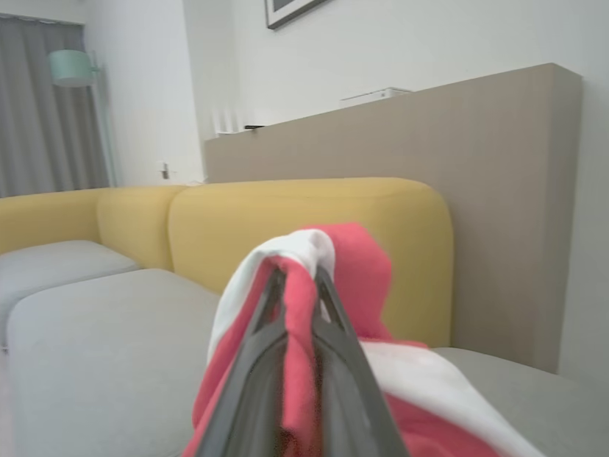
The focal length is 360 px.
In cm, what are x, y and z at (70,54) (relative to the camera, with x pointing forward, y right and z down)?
(256.7, -168.7, -125.8)

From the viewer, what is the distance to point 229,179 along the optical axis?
1.691 m

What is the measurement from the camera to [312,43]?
1516 mm

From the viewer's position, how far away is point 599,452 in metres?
0.390

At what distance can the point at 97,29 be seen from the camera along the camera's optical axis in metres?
2.750

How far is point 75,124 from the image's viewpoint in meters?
3.055

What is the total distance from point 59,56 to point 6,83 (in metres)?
0.604

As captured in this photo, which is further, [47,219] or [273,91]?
[47,219]

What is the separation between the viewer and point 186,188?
1520 mm

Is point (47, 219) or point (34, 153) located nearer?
point (47, 219)

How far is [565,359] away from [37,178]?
3578 millimetres

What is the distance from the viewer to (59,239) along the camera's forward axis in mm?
2287

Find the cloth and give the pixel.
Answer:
[340, 276]

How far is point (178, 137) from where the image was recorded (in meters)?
1.983

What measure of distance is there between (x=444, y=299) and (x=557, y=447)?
0.472m

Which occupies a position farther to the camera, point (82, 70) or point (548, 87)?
point (82, 70)

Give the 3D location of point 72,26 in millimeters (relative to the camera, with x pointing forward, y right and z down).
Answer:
(2977, -1937, -1687)

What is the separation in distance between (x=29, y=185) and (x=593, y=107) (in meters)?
3.548
